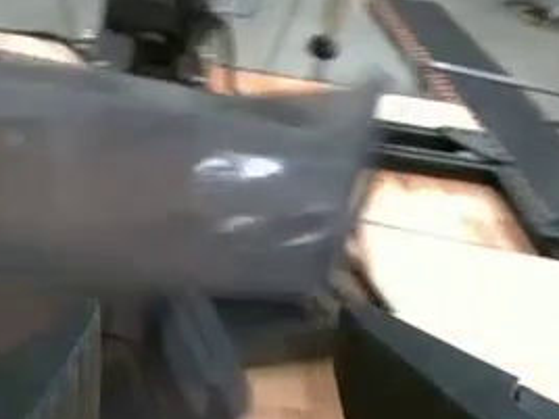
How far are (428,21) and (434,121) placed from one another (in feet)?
10.233

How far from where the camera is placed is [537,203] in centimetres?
68.8

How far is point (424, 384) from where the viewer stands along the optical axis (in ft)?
0.259

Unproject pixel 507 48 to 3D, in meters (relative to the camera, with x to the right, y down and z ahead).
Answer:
(1.139, -0.822, 3.685)

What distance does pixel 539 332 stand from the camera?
498 mm

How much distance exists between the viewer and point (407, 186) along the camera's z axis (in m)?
0.692

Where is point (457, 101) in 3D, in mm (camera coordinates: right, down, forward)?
(719, -451, 2963)

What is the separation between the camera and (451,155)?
735mm

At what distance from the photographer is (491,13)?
414.3 centimetres

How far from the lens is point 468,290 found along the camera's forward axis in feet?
1.678

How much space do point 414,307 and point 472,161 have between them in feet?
0.980

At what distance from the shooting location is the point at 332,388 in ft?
1.487

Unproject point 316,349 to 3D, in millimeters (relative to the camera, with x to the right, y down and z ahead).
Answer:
(22, 95, 467)

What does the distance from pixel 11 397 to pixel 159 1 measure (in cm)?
53.3

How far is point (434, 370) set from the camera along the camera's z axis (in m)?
0.081

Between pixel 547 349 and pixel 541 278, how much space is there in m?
0.078
